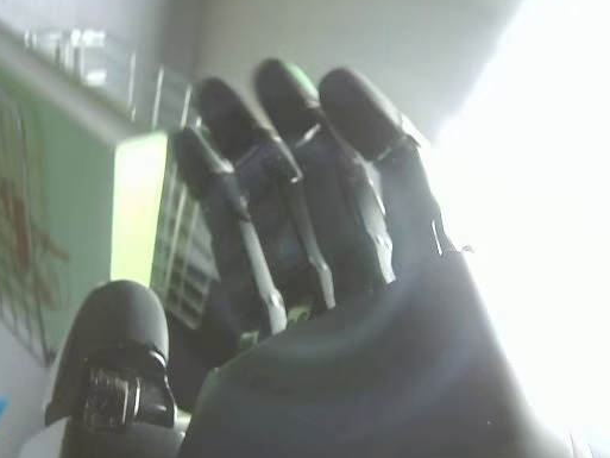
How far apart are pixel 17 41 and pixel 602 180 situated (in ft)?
1.58

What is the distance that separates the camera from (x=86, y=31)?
0.964 feet

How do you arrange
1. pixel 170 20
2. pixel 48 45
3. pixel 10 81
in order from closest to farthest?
1. pixel 10 81
2. pixel 48 45
3. pixel 170 20

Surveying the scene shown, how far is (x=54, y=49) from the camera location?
28.0 cm

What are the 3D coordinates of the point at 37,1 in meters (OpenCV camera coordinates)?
(-0.176, -0.150, 0.254)

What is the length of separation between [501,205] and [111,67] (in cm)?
39.2

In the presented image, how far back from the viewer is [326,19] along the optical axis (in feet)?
1.21

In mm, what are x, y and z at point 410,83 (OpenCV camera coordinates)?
(101, -138, 376)

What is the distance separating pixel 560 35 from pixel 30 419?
2.449 ft

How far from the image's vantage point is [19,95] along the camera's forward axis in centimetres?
20.8

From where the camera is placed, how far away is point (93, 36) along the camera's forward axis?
30.0 cm

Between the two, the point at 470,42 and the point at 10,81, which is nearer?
the point at 10,81

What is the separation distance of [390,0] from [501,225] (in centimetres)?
24.8

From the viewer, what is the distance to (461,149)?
390mm

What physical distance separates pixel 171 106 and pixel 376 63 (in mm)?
207

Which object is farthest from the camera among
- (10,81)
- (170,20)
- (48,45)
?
(170,20)

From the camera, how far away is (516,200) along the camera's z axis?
1.309ft

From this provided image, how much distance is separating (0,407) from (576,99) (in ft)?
2.27

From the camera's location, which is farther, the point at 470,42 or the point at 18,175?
the point at 470,42

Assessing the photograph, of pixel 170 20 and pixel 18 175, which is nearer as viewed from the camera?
pixel 18 175

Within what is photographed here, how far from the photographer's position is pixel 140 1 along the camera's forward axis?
32.0cm

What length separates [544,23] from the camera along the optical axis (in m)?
0.32

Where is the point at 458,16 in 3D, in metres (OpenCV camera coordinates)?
(0.132, -0.183, 0.340)
